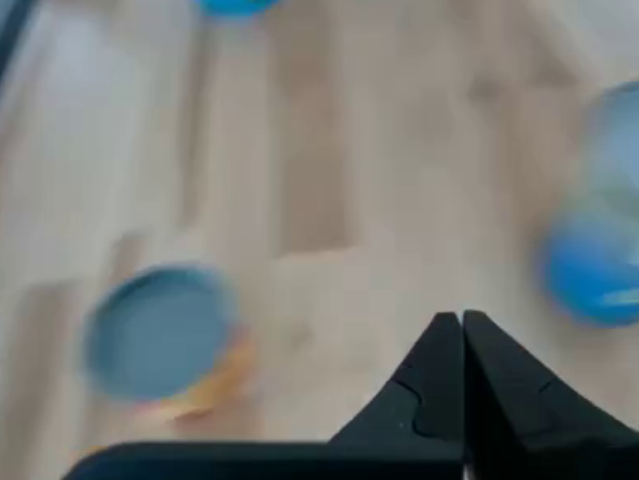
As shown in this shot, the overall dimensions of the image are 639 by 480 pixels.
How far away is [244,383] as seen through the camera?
25.0cm

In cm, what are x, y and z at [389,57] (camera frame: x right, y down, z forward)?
(5.2, -13.2, 38.2)

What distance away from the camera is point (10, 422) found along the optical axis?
0.259 meters

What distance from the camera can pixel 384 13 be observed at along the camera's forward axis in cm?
41.5

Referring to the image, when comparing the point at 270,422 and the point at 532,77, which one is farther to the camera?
the point at 532,77

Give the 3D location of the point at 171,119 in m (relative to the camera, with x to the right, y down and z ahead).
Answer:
(-0.095, -0.079, 0.367)

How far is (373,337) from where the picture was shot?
257 mm

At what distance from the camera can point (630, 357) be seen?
23.1 centimetres

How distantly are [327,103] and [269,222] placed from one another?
10.3cm

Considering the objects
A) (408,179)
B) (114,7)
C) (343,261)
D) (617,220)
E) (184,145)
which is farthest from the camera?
(114,7)

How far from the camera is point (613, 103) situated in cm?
19.5

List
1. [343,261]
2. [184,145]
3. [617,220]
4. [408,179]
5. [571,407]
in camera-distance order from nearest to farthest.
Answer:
1. [571,407]
2. [617,220]
3. [343,261]
4. [408,179]
5. [184,145]

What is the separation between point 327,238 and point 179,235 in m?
0.083

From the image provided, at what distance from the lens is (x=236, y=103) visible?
1.215 ft

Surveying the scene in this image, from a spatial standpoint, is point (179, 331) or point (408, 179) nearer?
point (179, 331)

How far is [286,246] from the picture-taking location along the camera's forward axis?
0.971ft

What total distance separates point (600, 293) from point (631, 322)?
31 millimetres

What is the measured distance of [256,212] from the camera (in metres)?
0.313

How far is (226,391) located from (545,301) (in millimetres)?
159

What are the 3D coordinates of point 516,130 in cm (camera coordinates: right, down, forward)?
(12.7, -7.0, 32.6)

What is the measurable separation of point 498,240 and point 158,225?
0.628ft

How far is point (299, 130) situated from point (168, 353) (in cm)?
16.9

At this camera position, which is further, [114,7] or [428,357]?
[114,7]
